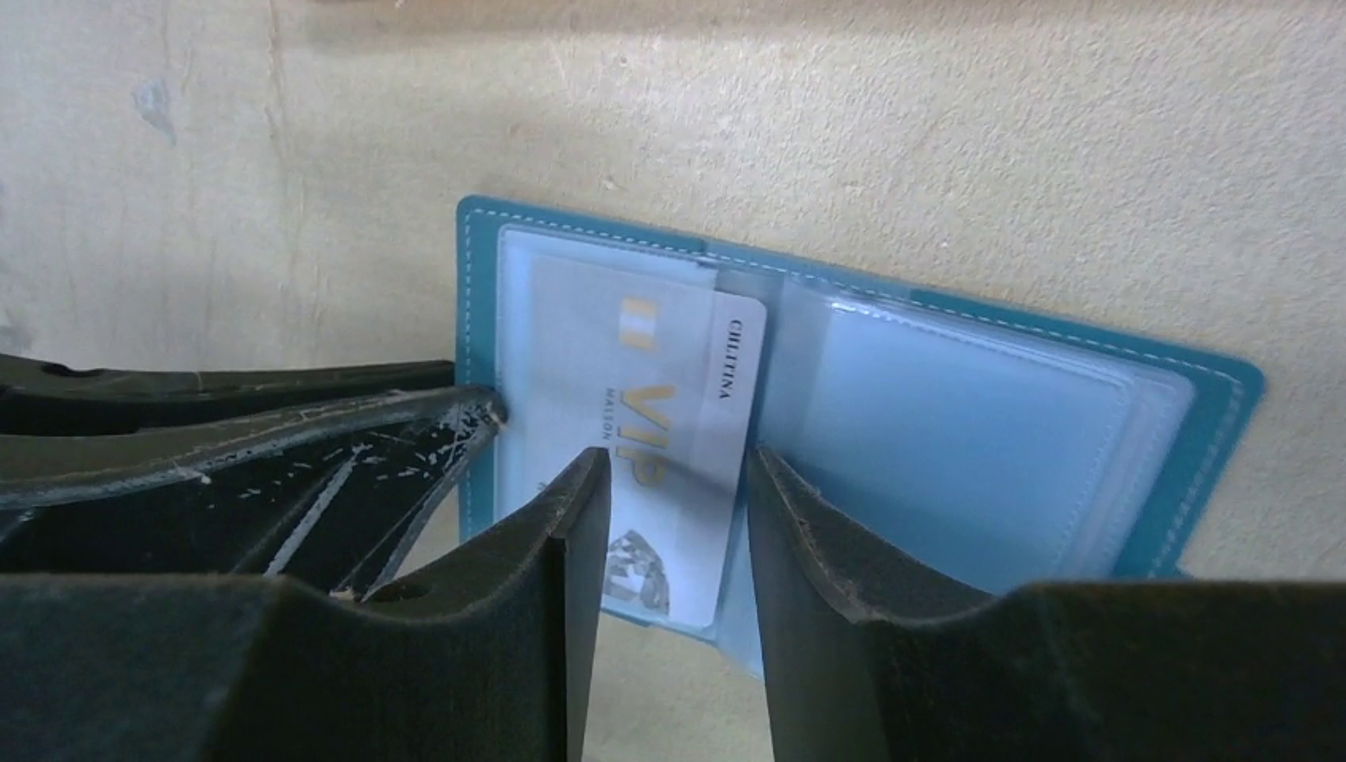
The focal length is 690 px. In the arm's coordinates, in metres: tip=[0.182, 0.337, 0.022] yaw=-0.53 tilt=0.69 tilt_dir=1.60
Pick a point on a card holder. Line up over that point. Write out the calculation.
Card holder: pixel (1016, 435)
Going straight down, the gripper lands at: (696, 446)
Offset right in the image ≈ 0.066 m
Offset up in the image ≈ 0.012 m
Image right, in the arm's axes = (cos(yaw), sin(yaw)) = (cos(-0.53), sin(-0.53)) = (0.863, -0.506)
Image up, in the arm's axes = (-sin(yaw), cos(yaw)) = (0.506, 0.863)
Move = offset right × image right + offset up × image up = 0.066 × (0.863, -0.506) + 0.012 × (0.506, 0.863) = (0.063, -0.023) m
New position = tip + move = (0.182, 0.337) + (0.063, -0.023) = (0.245, 0.314) m
Distance to move = √(0.063² + (-0.023)²) = 0.067 m
Lined up before the move (within 0.02 m)? 0.067 ≥ 0.02, so no
